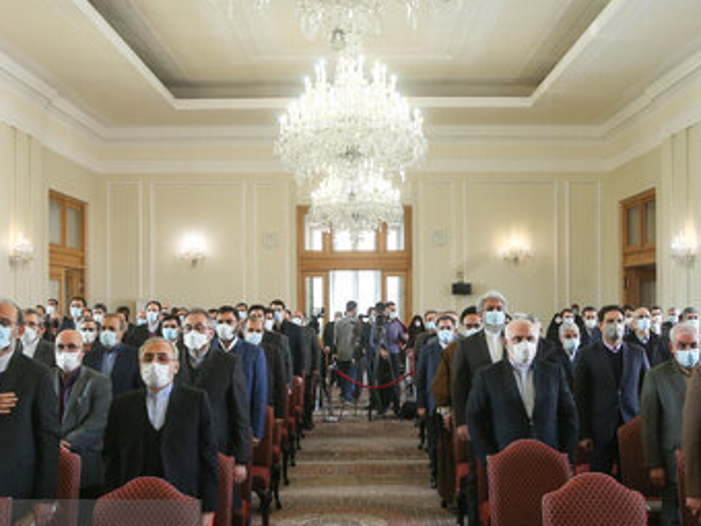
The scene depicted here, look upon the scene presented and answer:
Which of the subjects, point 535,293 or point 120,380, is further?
point 535,293

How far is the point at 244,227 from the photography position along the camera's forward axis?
18.0 m

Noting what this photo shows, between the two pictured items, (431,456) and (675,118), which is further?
(675,118)

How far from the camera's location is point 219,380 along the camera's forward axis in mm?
5533

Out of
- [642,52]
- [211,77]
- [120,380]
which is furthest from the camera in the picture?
[211,77]

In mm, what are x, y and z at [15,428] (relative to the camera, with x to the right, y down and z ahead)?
(-1706, 845, 4155)

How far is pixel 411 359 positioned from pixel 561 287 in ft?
19.5

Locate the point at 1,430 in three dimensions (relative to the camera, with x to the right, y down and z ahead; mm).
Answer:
(-1771, 851, 4138)

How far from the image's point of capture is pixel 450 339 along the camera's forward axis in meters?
9.85

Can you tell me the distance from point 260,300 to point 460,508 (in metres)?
12.2

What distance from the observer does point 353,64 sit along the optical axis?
408 inches

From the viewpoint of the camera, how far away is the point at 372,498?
7545mm

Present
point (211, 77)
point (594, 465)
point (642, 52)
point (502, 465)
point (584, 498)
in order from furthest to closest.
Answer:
point (211, 77) > point (642, 52) > point (594, 465) > point (502, 465) > point (584, 498)

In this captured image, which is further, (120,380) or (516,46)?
(516,46)

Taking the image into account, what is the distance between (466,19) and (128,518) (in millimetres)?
10573

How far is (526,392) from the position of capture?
207 inches

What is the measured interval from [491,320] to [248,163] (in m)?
12.3

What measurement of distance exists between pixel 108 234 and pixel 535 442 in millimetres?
14963

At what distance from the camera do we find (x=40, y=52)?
12.8 metres

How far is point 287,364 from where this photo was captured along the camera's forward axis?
9.17 m

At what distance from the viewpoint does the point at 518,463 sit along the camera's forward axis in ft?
14.5

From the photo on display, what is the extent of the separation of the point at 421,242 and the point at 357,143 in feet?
25.2

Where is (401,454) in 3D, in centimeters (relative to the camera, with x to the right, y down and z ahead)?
(62, 233, 969)
